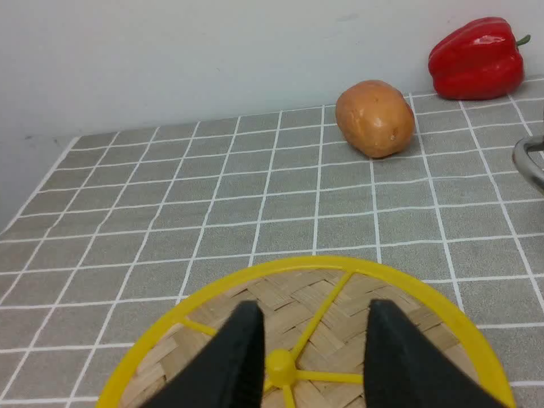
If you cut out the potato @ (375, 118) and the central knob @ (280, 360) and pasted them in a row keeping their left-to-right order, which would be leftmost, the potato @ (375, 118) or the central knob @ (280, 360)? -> The central knob.
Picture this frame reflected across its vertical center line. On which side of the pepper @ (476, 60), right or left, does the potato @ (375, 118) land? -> Right.
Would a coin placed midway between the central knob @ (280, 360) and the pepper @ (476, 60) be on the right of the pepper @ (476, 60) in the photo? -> No.
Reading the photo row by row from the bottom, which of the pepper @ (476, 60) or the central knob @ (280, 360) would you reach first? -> The central knob.
